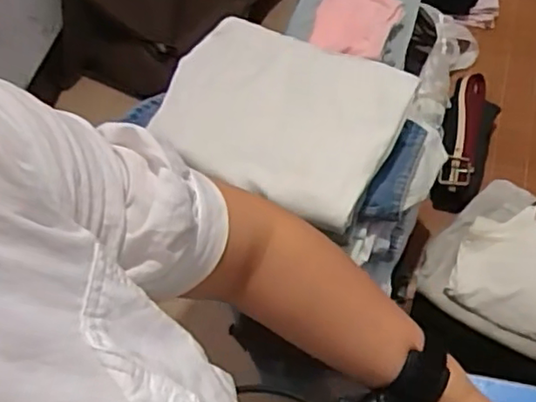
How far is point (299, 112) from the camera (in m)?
0.706
